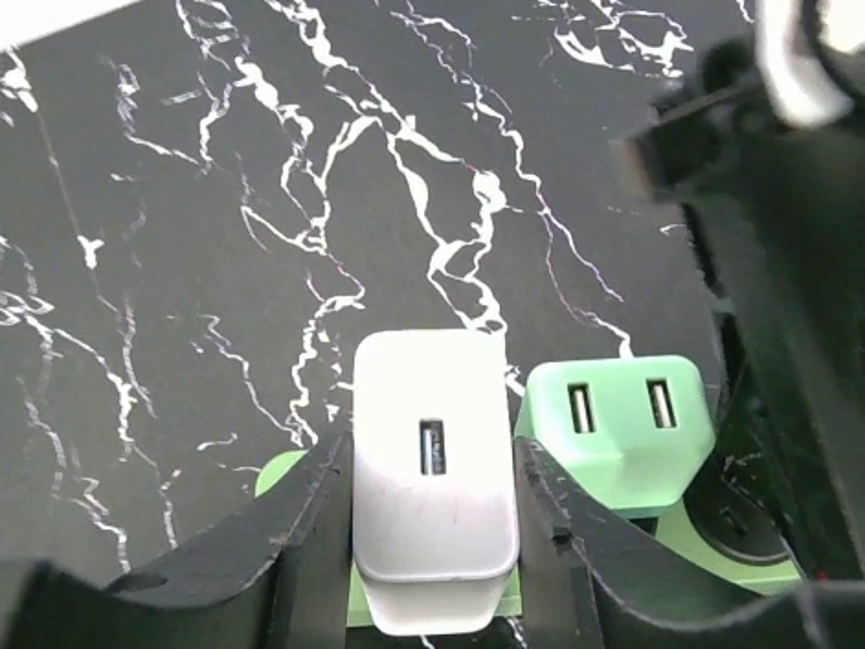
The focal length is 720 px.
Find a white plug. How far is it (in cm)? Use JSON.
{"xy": [436, 528], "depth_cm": 12.8}
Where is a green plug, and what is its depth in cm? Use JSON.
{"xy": [623, 425], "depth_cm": 16.3}
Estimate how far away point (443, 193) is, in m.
0.287
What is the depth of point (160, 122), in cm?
30.9
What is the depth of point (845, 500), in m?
0.092
